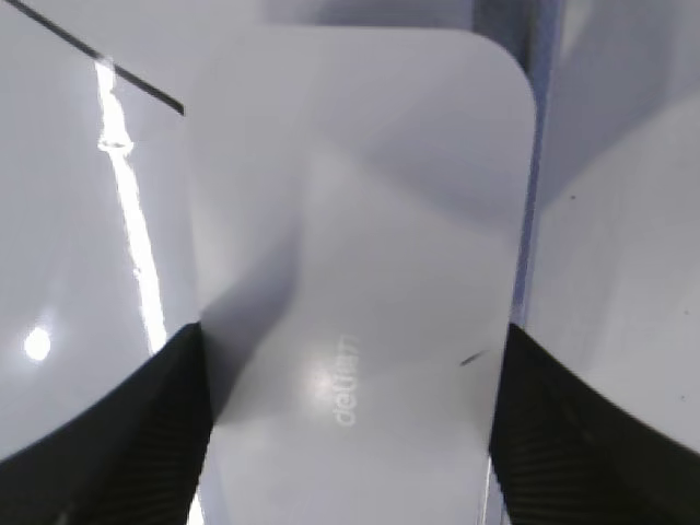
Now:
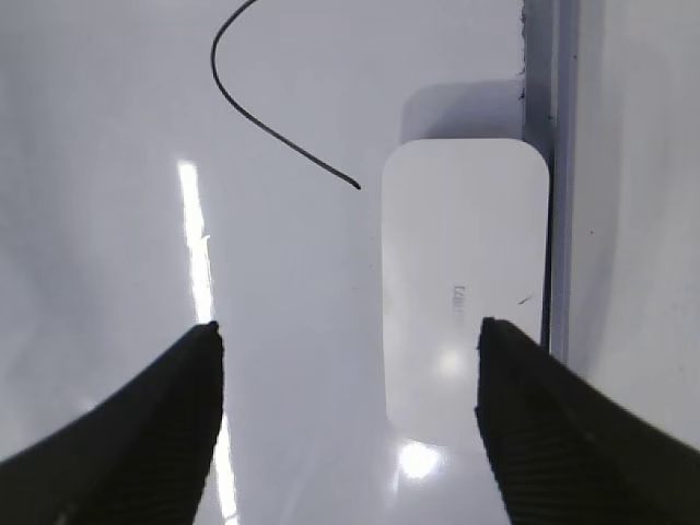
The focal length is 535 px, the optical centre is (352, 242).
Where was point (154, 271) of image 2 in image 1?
out of view
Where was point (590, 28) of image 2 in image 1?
out of view
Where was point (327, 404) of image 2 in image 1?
hidden
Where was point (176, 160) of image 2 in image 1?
out of view
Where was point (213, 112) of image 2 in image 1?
out of view
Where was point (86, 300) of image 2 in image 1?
out of view
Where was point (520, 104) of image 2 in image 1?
out of view
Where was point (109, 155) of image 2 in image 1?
out of view
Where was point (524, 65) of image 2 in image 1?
out of view
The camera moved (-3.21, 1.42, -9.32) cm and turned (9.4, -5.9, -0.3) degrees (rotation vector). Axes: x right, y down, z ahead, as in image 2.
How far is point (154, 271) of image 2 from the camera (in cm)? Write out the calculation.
Same point in image 1: out of view, so can't triangulate
Estimated depth: about 28.3 cm
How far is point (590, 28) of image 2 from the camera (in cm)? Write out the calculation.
Same point in image 1: out of view, so can't triangulate
Estimated depth: about 20.0 cm
